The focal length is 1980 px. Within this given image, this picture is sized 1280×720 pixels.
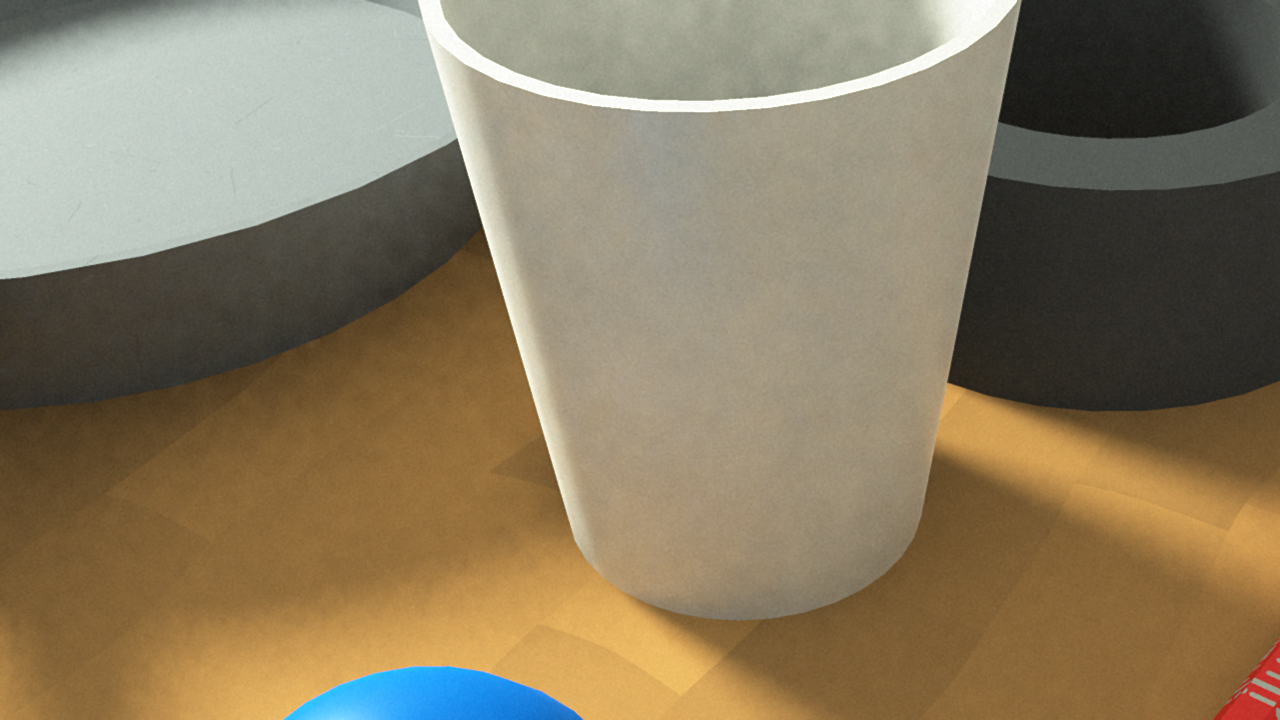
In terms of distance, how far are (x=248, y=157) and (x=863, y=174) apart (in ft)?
0.754

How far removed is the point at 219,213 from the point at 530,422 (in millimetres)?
108

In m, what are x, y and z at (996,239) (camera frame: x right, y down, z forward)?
(0.064, -0.022, 0.357)

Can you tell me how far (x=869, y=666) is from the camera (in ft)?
1.050

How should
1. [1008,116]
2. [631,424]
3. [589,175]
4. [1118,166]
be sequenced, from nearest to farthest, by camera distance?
[589,175], [631,424], [1118,166], [1008,116]

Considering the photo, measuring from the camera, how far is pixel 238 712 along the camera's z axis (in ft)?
1.054

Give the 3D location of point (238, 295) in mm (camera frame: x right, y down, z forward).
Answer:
(-77, -12, 377)

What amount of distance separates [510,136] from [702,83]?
0.079m

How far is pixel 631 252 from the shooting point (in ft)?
0.919

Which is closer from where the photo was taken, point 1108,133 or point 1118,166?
point 1118,166

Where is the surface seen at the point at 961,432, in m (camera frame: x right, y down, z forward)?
(0.060, 0.014, 0.368)

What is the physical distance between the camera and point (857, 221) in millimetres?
278

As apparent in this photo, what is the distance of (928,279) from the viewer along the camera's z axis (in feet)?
0.971

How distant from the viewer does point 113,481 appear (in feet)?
1.226

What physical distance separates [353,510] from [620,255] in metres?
0.104

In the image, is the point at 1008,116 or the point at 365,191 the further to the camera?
the point at 1008,116

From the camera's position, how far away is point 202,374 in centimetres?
39.8

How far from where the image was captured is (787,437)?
302 millimetres

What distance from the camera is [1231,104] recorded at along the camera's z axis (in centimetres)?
41.8

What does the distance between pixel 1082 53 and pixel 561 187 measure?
0.192 metres

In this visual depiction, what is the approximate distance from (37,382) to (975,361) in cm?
18.1

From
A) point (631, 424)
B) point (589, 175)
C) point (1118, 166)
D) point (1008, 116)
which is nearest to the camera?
point (589, 175)
